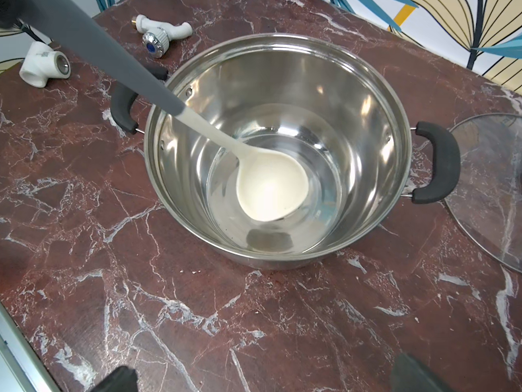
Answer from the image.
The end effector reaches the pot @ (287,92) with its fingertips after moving 2.8 cm to the right, 6.5 cm up and 32.1 cm forward.
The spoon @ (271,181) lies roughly 20.8 cm from the fingertips.
